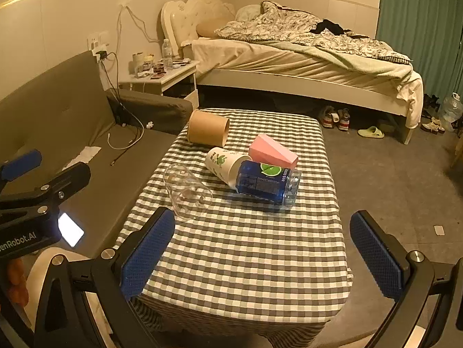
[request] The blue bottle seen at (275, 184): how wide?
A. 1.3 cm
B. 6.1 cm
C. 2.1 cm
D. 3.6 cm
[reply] B. 6.1 cm
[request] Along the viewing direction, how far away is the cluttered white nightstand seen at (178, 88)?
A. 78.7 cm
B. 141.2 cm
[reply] B. 141.2 cm
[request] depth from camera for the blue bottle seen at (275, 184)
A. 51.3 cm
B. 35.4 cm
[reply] B. 35.4 cm
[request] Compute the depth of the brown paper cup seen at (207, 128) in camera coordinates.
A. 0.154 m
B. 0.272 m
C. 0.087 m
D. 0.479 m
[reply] D. 0.479 m
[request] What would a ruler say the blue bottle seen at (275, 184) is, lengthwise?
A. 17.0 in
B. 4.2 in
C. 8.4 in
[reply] B. 4.2 in
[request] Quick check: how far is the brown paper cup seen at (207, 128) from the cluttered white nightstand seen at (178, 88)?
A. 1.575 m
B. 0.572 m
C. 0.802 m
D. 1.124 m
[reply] D. 1.124 m
